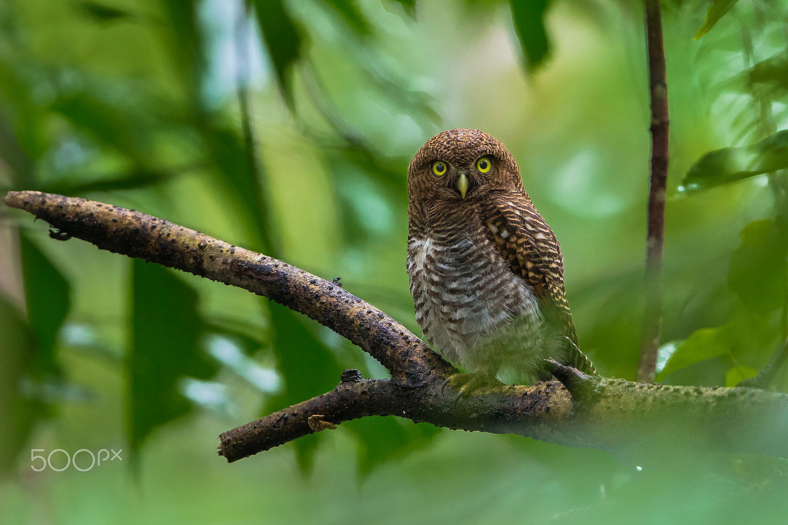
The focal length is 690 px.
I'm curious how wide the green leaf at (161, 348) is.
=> ~0.066 m
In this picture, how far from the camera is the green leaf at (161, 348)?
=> ~0.531 m
